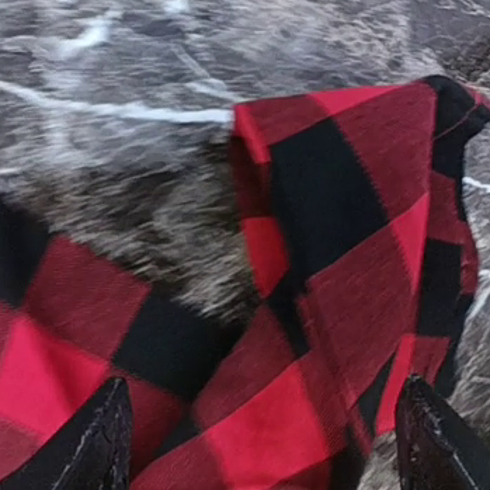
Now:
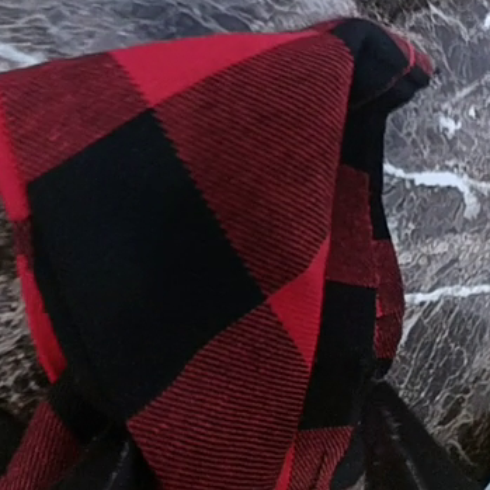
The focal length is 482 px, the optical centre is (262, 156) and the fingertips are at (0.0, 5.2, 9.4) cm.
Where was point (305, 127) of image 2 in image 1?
[411, 128]
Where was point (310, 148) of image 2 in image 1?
[415, 140]
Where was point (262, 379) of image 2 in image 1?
[384, 271]
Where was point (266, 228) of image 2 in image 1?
[391, 180]
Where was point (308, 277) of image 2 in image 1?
[414, 214]
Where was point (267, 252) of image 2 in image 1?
[391, 194]
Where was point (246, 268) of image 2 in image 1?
[380, 203]
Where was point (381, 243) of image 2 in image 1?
[463, 223]
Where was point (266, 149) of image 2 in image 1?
[391, 138]
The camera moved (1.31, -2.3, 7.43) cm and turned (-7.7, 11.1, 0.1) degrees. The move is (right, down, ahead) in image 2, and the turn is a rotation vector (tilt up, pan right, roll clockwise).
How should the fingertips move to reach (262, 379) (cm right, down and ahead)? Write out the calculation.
Match in image 1: (384, 271)
Lens distortion: noticeable, but triangulation still works here
Corrected for the turn = (384, 271) rotated by (7.7, -11.1, -0.1) degrees = (287, 202)
Disparity in y = 202 − 379 = -177 px
Pixels from centre = 202 − 156 = 46 px
Depth = (focal length × move down − pixels from centre × move ahead) / disparity = (482 × (-2.3) − 46 × 7.43) / (-177) = (-1108.6 − 341.78) / (-177) = -1450.38 / (-177) = 8.2 cm
Right of the camera ≈ 0.0 cm
Down from the camera ≈ 4.1 cm
Offset = (right, down, depth) − fingertips = (0.0, 4.1, 8.2) − (0.0, 5.2, 9.4) = (0.0, -1.1, -1.2) cm
Between the fingers? maybe
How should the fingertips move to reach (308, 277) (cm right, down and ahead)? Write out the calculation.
Match in image 1: (414, 214)
Lens distortion: small
Corrected for the turn = (414, 214) rotated by (7.7, -11.1, -0.1) degrees = (315, 148)
Disparity in y = 148 − 277 = -129 px
Pixels from centre = 148 − 156 = -8 px
Depth = (focal length × move down − pixels from centre × move ahead) / disparity = (482 × (-2.3) − (-8) × 7.43) / (-129) = (-1108.6 − (-59.44)) / (-129) = -1049.16 / (-129) = 8.1 cm
Right of the camera = (x − centre x) × depth / focal length = (308 − 262) × 8.1 / 482 = 0.8 cm
Down from the camera = (y − centre y) × depth / focal length = (277 − 156) × 8.1 / 482 = 2.0 cm
Offset = (right, down, depth) − fingertips = (0.8, 2.0, 8.1) − (0.0, 5.2, 9.4) = (0.8, -3.2, -1.3) cm
Between the fingers? no
